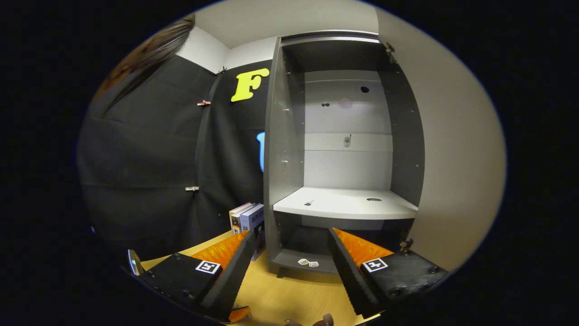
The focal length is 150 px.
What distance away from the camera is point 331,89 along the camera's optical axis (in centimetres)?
52.7

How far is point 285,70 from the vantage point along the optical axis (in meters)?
0.36

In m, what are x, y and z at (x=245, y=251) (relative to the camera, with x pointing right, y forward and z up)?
(-0.039, 0.101, -0.083)

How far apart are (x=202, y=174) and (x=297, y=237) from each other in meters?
0.83

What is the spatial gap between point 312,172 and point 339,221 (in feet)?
0.83

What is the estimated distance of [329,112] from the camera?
535 mm

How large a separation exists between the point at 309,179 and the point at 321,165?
83mm

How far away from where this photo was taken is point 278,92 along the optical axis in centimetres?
33.6

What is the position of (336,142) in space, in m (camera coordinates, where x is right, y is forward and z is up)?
(0.176, 0.529, 0.103)

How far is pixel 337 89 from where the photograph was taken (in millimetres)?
519

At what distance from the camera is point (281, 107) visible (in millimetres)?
357

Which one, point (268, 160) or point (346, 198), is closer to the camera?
point (268, 160)

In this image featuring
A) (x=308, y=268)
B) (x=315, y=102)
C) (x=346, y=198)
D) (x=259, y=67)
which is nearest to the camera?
(x=308, y=268)

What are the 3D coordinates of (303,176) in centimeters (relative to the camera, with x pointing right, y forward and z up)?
(5.0, 55.8, -4.5)

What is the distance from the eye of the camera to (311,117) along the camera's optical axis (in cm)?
56.0

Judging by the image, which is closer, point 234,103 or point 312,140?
point 312,140

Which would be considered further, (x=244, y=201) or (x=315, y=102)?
(x=244, y=201)

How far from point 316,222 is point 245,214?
0.29 metres

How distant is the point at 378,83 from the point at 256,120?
70.0cm

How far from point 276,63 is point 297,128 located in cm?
25.5

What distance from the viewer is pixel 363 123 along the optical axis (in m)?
0.49

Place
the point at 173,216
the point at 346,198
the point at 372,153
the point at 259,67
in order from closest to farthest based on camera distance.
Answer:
1. the point at 346,198
2. the point at 372,153
3. the point at 173,216
4. the point at 259,67

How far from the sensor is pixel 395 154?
0.42m
